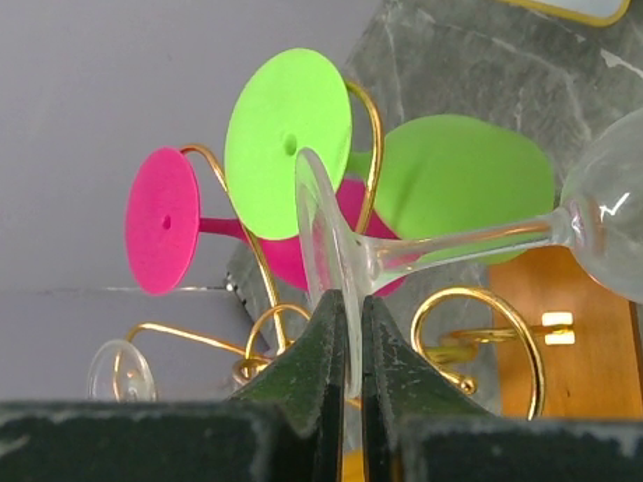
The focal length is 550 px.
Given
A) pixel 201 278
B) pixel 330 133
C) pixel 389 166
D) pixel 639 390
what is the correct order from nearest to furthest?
pixel 330 133 → pixel 389 166 → pixel 639 390 → pixel 201 278

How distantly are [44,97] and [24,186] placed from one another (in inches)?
4.02

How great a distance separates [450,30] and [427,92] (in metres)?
0.07

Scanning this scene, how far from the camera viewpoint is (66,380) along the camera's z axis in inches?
23.04

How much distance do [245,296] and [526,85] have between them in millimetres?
474

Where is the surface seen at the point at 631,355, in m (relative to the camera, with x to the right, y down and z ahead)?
(0.241, 0.089, 0.408)

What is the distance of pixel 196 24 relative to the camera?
1.819 ft

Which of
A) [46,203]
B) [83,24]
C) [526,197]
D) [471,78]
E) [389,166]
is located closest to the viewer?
[389,166]

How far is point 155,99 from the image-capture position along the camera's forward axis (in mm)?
588

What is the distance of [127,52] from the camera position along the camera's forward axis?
1.769 ft

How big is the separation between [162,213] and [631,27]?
0.41m

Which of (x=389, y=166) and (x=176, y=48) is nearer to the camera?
(x=389, y=166)

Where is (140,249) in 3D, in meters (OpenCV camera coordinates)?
(-0.095, 0.004, 0.297)

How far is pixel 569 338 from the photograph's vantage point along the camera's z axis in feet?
1.45

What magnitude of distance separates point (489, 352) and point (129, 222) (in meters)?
0.36

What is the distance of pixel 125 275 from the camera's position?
2.396 ft

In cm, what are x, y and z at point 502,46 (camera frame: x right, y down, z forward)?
(18.0, -19.3, 52.9)

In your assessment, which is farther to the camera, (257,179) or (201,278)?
(201,278)

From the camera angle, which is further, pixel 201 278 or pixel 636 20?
pixel 201 278

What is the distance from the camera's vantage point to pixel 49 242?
0.64 m

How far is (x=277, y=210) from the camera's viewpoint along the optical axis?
218mm

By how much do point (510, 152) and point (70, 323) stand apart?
55.3 centimetres

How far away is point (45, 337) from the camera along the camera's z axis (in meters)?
0.62
